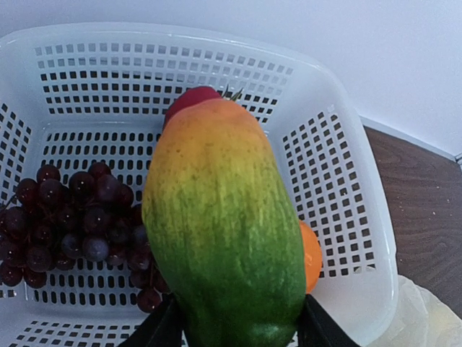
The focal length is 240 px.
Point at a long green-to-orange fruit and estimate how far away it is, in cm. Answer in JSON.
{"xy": [220, 218], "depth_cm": 7.4}
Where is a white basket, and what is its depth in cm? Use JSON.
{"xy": [89, 90], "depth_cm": 19.1}
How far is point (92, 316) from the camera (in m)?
0.161
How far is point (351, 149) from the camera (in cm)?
20.4
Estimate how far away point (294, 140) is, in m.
0.264
